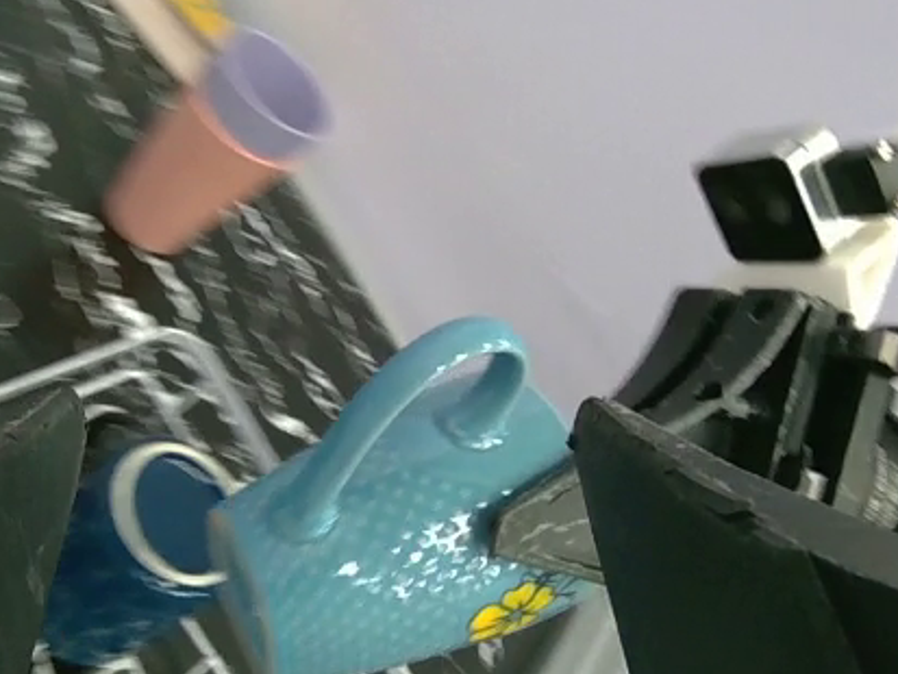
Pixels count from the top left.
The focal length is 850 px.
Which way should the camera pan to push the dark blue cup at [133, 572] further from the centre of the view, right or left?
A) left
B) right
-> B
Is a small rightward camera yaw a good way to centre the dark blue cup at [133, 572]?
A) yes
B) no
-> B
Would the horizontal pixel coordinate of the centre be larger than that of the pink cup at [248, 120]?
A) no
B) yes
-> B
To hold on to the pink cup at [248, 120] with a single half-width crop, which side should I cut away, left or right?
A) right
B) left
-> A
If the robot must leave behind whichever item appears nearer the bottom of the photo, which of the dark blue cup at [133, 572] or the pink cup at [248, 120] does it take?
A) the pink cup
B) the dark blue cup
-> A
